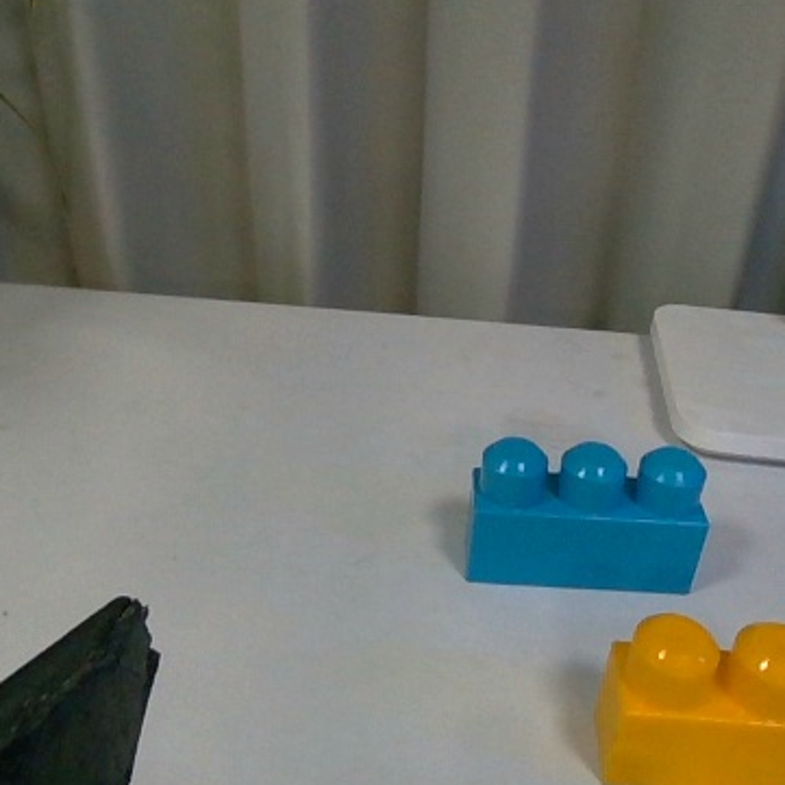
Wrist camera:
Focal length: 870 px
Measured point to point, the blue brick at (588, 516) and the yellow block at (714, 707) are 10 cm apart.
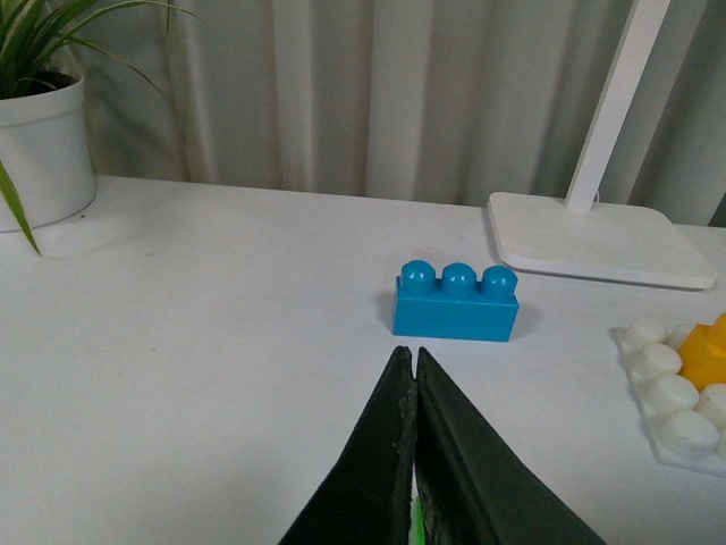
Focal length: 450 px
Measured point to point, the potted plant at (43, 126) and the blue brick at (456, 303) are 43 cm apart.
